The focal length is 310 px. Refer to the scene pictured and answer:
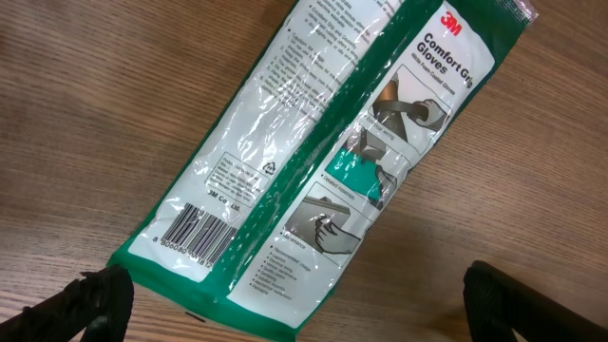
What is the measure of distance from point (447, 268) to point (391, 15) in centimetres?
20.1

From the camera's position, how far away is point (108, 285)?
0.084 metres

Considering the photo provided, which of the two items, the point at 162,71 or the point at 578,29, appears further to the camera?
the point at 578,29

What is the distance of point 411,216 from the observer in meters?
0.239

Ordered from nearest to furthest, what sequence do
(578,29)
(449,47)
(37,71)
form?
(37,71) → (449,47) → (578,29)

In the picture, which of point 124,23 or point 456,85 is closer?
point 124,23

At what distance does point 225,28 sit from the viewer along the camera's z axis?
18.6 centimetres

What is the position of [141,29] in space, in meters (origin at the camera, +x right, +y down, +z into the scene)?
(-0.095, -0.082, 0.176)

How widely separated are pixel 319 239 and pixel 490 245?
0.157 m

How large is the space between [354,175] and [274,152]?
0.187 feet

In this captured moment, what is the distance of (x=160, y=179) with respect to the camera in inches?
7.66

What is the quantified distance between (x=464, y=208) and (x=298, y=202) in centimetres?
14.0

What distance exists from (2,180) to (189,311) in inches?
5.26

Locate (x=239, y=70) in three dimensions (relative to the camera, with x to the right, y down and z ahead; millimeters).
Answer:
(-41, -63, 192)

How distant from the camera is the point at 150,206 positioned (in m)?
0.197

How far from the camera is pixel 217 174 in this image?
18.4 centimetres

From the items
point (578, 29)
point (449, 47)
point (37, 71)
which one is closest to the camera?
point (37, 71)

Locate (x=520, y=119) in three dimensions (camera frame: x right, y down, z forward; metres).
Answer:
(0.171, -0.042, 0.243)

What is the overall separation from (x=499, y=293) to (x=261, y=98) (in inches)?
5.77

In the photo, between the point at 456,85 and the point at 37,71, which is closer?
the point at 37,71

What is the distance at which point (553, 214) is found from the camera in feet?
0.886

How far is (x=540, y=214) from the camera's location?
266 mm

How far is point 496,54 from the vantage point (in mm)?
213
